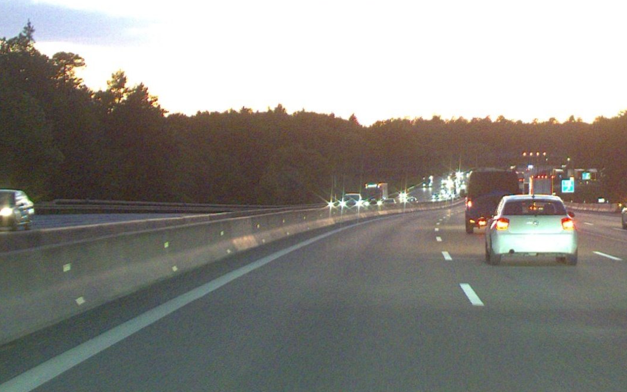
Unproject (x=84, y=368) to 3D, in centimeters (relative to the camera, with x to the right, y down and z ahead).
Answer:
(-192, 143, 1710)

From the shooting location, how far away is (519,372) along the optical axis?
16949 mm

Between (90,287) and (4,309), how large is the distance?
5006 millimetres

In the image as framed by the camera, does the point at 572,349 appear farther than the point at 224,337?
No

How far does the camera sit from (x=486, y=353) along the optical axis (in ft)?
61.9

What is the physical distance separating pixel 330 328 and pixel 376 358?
3.77 metres

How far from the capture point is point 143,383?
1589cm

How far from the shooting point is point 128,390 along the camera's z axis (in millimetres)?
15213

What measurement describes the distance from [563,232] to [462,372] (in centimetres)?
2217

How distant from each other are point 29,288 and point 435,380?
19.6 ft

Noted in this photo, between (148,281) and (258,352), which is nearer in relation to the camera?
(258,352)

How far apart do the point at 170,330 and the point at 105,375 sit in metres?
5.14

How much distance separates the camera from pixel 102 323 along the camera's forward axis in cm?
2277

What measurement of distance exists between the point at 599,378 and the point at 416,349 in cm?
311

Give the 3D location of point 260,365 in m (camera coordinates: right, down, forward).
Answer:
(-0.45, 1.45, 17.45)

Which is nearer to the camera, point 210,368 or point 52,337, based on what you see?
point 210,368

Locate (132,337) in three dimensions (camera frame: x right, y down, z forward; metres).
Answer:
(-1.83, 1.42, 20.51)

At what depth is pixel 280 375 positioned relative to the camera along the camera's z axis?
16.7 m

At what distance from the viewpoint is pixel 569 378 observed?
54.0 feet

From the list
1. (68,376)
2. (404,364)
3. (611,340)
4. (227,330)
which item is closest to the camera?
(68,376)

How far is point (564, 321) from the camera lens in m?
23.5

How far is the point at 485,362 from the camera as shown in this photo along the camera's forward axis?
59.1 ft

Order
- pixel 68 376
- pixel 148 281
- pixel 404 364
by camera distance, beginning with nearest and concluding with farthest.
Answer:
pixel 68 376 < pixel 404 364 < pixel 148 281
